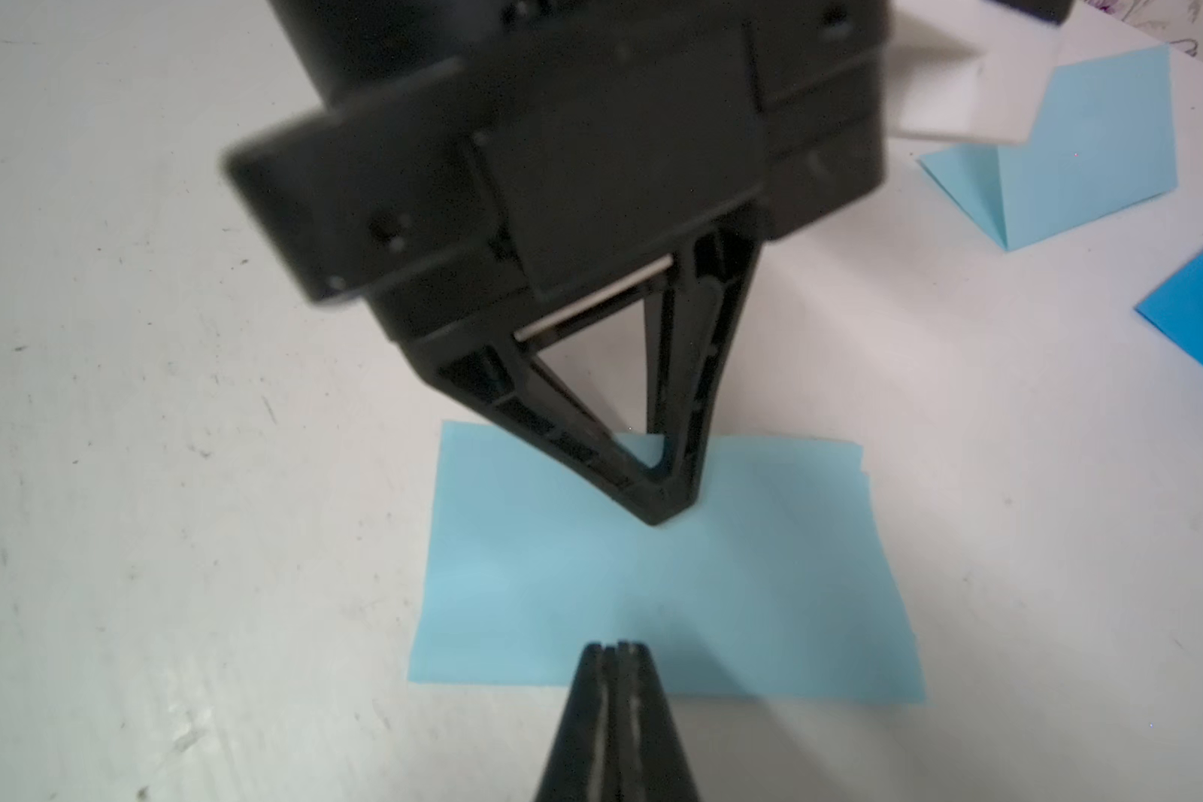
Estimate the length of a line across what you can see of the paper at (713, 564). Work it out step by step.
Physical size ≈ 12.1 cm
Edge pixels: (429, 552), (890, 573)
Size in pixels = √((890 - 429)² + (573 - 552)²) = 461 px
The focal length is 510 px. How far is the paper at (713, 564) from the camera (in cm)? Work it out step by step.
Distance from the camera = focal length · physical size / size in pixels = 510 · 12.1 / 461 = 13.4 cm
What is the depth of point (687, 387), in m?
0.108
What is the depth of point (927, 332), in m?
0.181
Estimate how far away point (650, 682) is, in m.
0.079
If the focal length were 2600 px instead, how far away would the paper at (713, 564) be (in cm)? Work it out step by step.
Distance from the camera = focal length · physical size / size in pixels = 2600 · 12.1 / 461 = 68.2 cm
